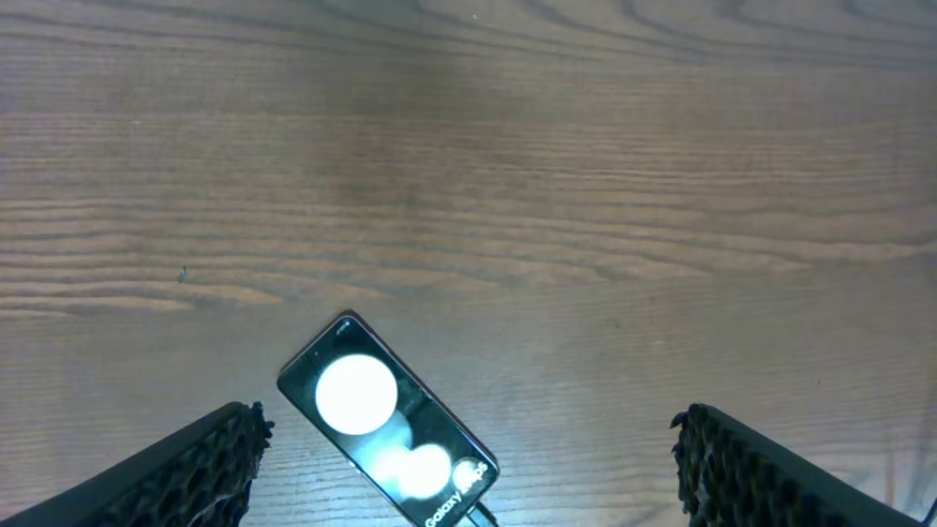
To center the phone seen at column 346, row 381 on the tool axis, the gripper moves 8.8 cm left and 14.9 cm down.
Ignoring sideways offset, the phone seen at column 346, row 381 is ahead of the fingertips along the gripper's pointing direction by 19.3 cm.
